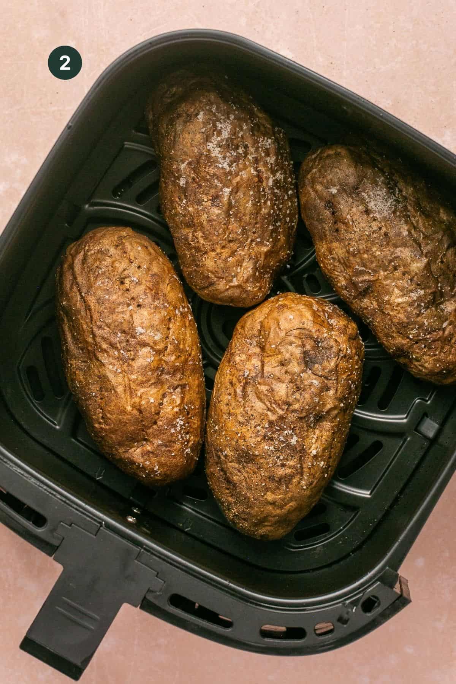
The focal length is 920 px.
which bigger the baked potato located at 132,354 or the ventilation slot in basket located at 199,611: The baked potato.
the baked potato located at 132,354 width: 6.5 cm.
